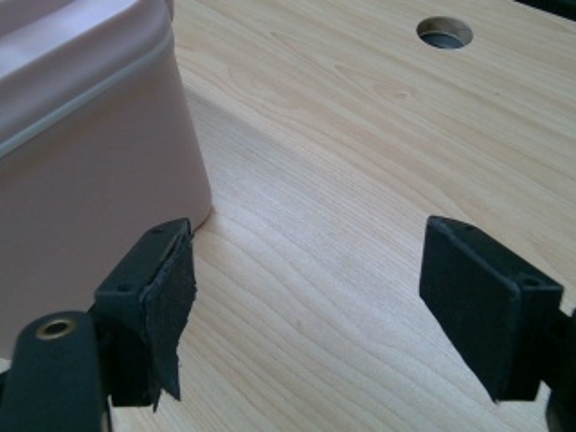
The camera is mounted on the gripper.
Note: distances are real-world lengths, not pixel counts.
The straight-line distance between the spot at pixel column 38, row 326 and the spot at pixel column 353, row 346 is 0.180 m.
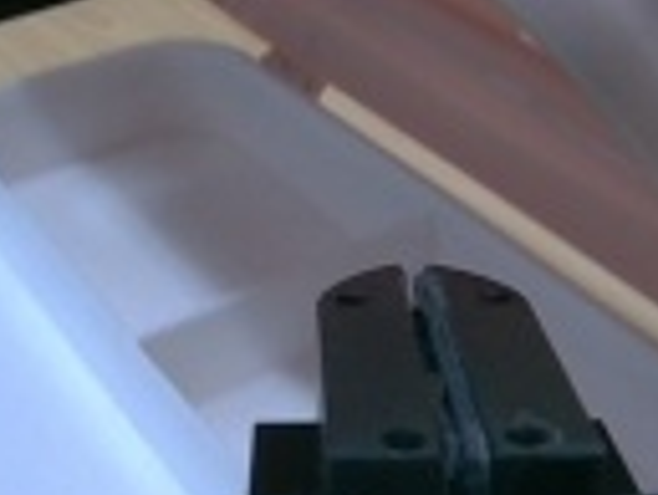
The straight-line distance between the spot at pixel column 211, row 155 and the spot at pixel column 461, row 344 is 0.219 m.
